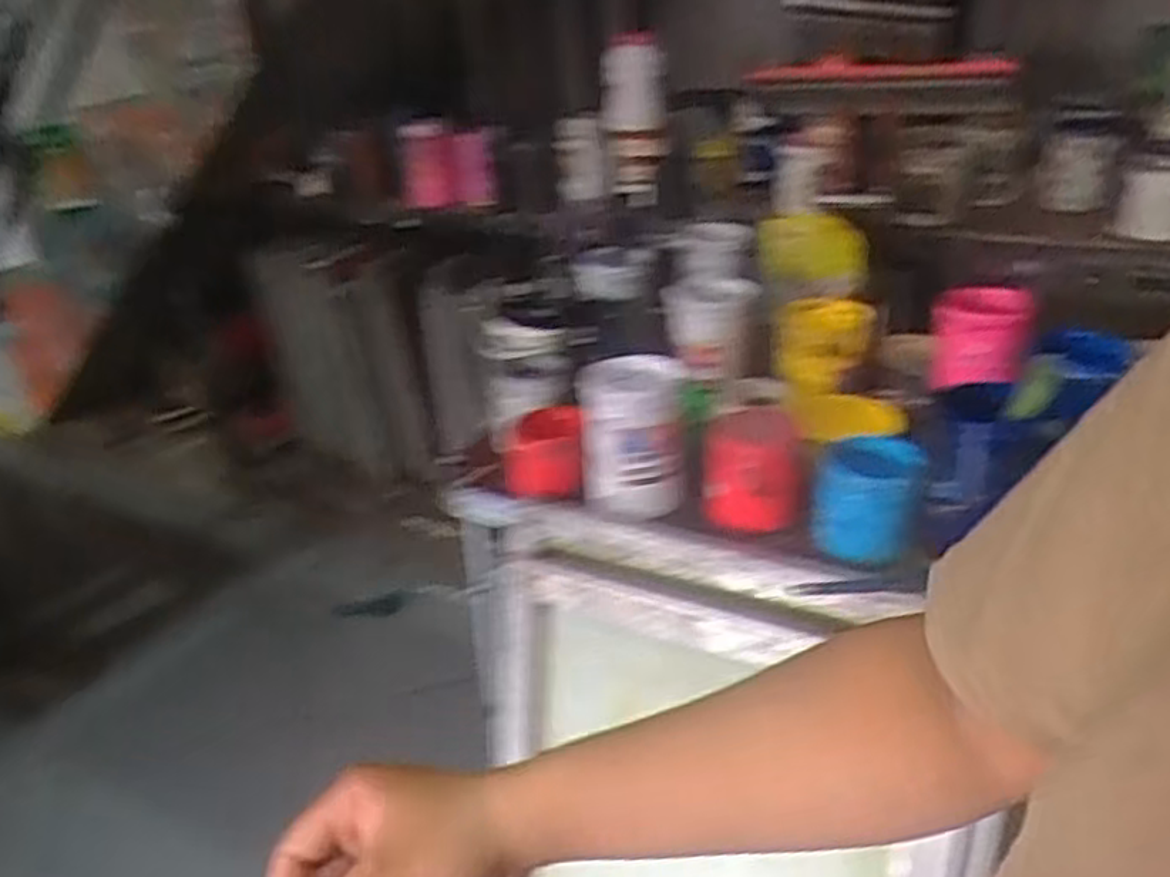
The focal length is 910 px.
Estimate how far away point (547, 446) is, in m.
0.984
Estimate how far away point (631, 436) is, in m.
0.910
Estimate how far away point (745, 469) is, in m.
0.914
